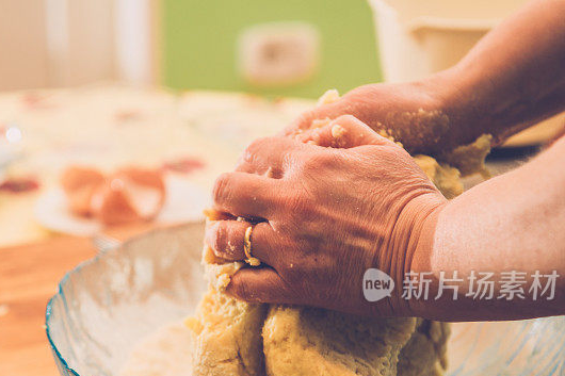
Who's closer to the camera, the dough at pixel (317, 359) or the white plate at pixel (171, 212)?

The dough.

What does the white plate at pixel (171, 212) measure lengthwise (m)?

Roughly 0.151 m.

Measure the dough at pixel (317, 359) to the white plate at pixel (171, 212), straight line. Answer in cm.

Roughly 46.7 cm.

